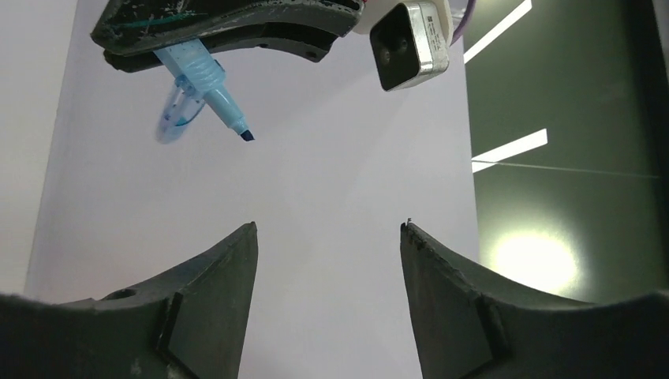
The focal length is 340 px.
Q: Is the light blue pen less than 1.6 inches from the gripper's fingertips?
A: no
